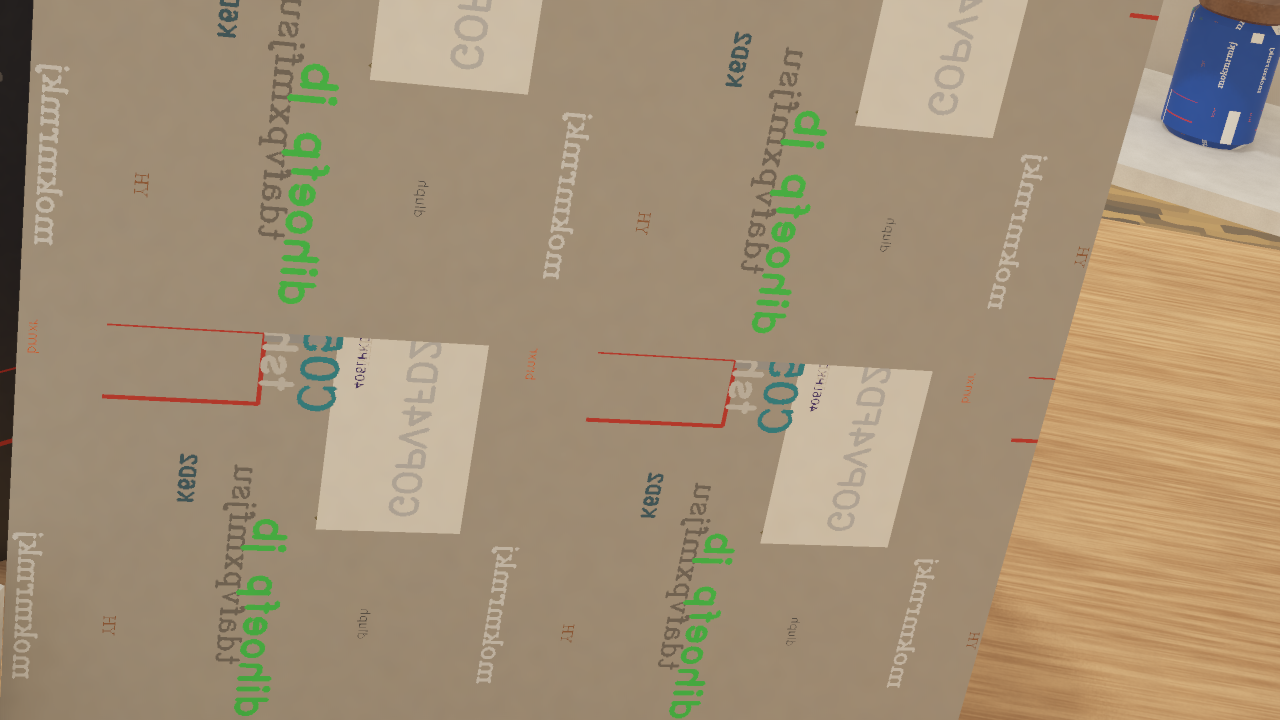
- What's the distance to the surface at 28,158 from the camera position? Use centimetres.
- Around 25.5 centimetres.
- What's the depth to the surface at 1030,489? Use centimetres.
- Around 52.5 centimetres.
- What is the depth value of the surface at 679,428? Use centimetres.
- Around 29.4 centimetres.
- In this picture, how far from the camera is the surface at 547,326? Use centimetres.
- Around 28.2 centimetres.
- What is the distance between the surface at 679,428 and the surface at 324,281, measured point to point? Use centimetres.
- Around 5.7 centimetres.
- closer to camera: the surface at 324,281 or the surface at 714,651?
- The surface at 324,281.
